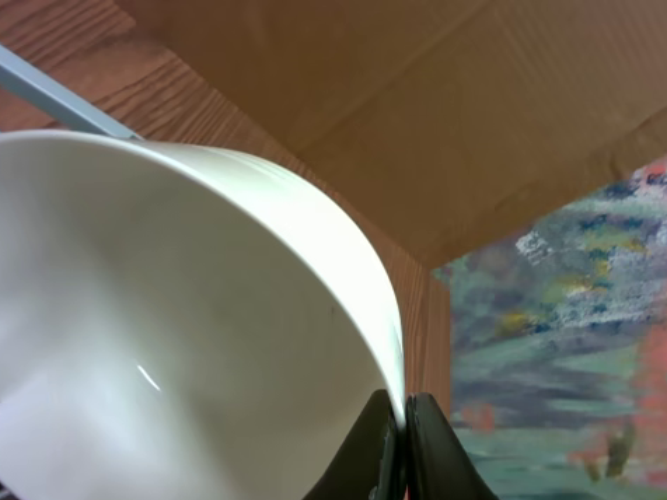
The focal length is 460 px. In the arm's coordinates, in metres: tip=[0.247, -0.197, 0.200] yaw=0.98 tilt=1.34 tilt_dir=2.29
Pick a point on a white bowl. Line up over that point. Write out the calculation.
White bowl: pixel (178, 328)
Where the gripper would land: (218, 490)
Gap right in the picture ≈ -0.028 m
Gap up in the picture ≈ 0.039 m
Picture right, in the arm's axes = (cos(yaw), sin(yaw)) = (cos(0.98), sin(0.98)) = (0.557, 0.830)
Picture up, in the arm's axes = (-sin(yaw), cos(yaw)) = (-0.830, 0.557)
Move = gap right × picture right + gap up × picture up = -0.028 × (0.557, 0.830) + 0.039 × (-0.830, 0.557) = (-0.048, -0.002) m
New position = tip + move = (0.247, -0.197) + (-0.048, -0.002) = (0.199, -0.199) m
Length of the move = √((-0.048)² + (-0.002)²) = 0.048 m
Lined up to begin with (within 0.02 m)? 0.048 ≥ 0.02, so no
